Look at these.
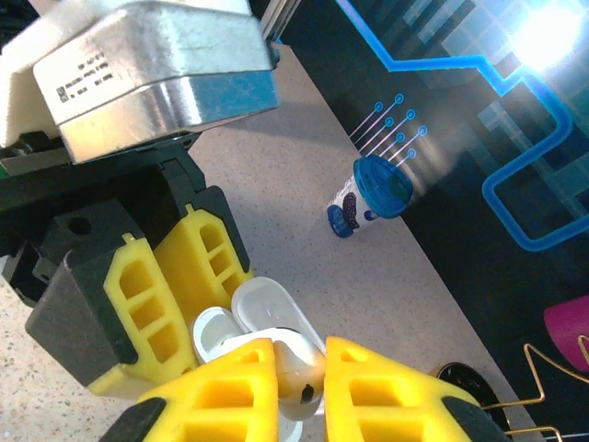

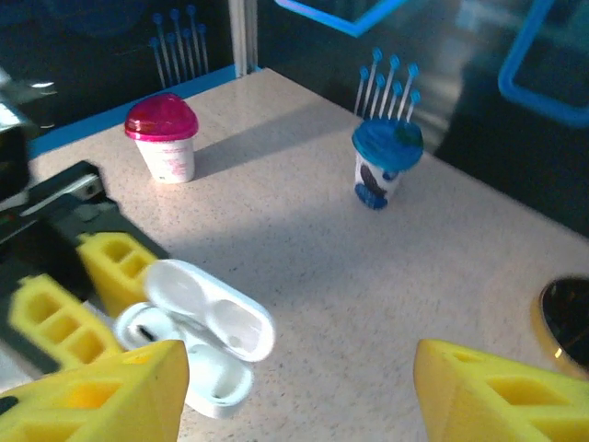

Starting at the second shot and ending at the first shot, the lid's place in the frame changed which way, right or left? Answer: Right
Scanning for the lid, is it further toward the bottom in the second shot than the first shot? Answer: No
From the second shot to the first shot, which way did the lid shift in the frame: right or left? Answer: Right
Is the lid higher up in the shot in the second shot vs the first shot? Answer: Yes
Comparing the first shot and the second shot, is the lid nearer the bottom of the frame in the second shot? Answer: No
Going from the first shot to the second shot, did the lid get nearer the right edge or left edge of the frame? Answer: Left edge
